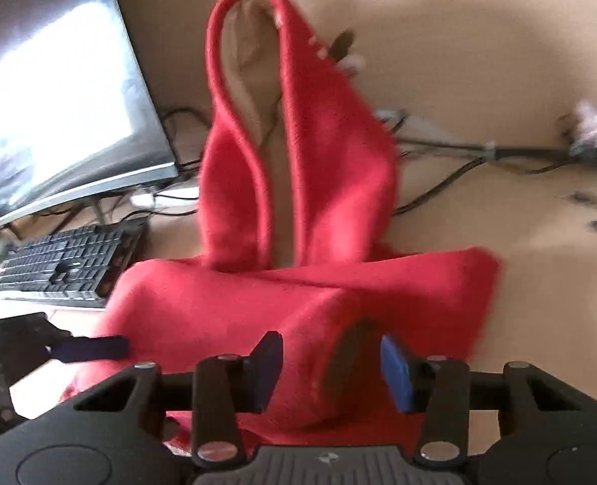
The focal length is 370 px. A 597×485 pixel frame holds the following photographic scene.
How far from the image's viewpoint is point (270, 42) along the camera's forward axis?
297 mm

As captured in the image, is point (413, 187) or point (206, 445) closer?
point (206, 445)

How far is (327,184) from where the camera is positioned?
0.993 feet

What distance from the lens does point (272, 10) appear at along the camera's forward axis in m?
0.28

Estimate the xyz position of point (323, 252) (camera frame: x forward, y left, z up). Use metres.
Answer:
(0.303, -0.020, -0.008)

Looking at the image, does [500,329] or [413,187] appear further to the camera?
[413,187]

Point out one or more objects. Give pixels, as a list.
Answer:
- red hoodie (273,305)

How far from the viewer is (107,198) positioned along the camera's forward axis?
1.909 ft

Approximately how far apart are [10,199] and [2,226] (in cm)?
8.9

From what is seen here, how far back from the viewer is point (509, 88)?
312mm

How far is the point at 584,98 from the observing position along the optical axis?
0.28 m

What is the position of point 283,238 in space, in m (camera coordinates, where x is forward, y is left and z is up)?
(0.333, 0.013, 0.004)

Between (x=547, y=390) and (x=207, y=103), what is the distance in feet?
1.51

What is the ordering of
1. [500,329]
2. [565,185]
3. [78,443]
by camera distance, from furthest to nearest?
[565,185]
[500,329]
[78,443]

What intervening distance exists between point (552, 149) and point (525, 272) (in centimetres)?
17.0

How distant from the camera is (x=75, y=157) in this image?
403 millimetres

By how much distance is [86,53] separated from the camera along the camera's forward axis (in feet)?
1.02

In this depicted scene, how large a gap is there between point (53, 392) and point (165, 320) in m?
0.19
